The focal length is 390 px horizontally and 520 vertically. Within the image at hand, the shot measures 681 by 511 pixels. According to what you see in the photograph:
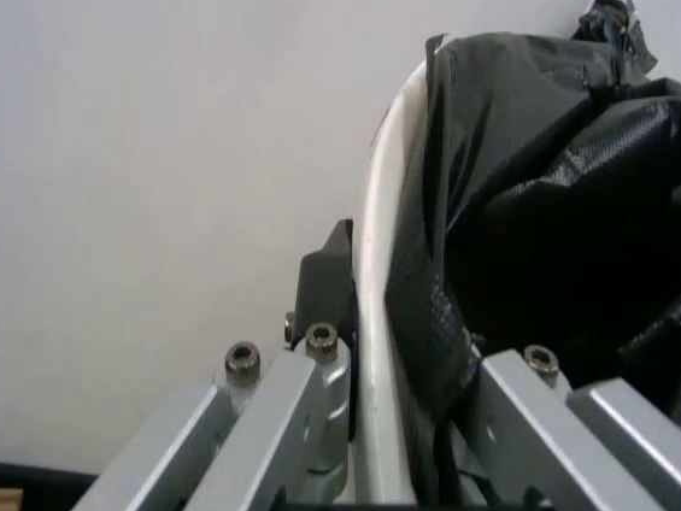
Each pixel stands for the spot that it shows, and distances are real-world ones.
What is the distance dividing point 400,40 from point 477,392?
366 mm

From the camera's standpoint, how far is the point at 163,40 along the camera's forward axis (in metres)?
0.35

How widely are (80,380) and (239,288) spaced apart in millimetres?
190

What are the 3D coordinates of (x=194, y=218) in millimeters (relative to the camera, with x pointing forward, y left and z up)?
(401, 151, 29)

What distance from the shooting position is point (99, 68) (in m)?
0.34

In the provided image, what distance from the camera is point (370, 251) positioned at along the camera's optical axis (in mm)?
104

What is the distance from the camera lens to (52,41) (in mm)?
329

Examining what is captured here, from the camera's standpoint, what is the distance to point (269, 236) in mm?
424

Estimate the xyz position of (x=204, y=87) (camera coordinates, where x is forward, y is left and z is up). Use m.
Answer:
(0.367, 0.130, 0.121)

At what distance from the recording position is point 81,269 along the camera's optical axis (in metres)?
0.39

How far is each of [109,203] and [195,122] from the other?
0.10 m

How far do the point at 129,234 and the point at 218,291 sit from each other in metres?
0.10

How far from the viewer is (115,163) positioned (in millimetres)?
368

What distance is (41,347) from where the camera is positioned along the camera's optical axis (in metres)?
0.40
